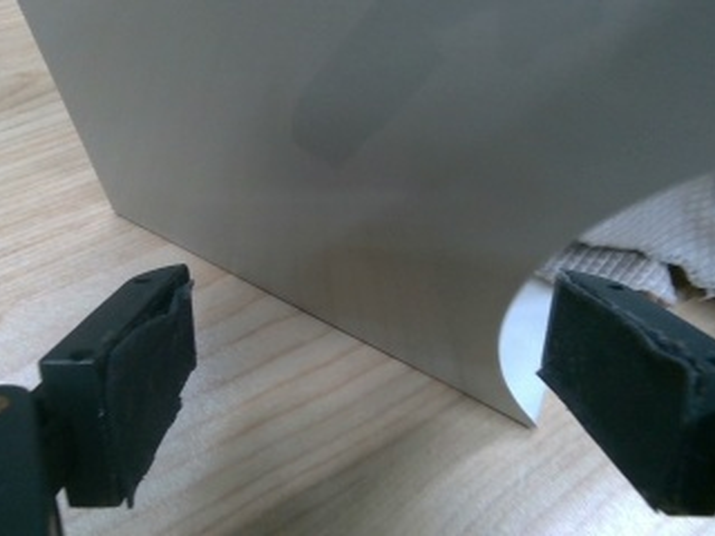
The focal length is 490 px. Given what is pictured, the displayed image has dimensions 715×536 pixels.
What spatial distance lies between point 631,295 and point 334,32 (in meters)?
0.07

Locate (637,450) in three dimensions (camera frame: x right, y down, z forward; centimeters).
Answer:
(4.1, 2.7, 7.4)

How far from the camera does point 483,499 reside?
12.4 cm

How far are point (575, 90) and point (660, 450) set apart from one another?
0.05m

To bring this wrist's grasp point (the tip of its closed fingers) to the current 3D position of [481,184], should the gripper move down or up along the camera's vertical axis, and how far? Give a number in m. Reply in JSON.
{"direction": "up", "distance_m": 0.021}

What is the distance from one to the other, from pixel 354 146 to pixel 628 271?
12.2 cm

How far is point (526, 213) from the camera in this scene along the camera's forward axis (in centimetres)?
8.3

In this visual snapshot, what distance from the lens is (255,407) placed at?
125 millimetres

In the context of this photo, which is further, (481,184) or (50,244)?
(50,244)

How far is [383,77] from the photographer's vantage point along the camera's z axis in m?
0.08

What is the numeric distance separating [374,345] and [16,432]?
96 millimetres

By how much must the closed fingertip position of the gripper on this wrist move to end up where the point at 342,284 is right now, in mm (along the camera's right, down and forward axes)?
(-6, -2, 10)

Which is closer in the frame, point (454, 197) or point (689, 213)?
point (454, 197)

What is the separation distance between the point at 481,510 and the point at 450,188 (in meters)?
0.08

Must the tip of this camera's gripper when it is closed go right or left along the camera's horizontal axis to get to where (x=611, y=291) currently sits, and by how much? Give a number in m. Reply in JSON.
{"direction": "right", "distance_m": 0.041}

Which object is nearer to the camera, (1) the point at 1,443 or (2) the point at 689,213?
(1) the point at 1,443

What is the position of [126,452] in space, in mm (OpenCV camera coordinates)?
(-33, 27, 67)

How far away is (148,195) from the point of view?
0.13m

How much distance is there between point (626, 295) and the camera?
0.278 ft

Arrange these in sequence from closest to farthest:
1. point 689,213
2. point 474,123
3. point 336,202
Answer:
point 474,123 → point 336,202 → point 689,213

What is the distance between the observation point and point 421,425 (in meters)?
0.13

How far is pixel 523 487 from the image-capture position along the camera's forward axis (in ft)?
0.42

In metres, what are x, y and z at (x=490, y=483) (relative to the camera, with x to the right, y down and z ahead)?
(0.034, 0.055, 0.126)

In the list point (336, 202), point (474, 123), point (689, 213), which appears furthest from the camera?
point (689, 213)

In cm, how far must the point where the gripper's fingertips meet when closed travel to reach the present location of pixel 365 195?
2.7

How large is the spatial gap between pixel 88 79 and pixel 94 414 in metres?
0.08

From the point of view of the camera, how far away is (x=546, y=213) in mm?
82
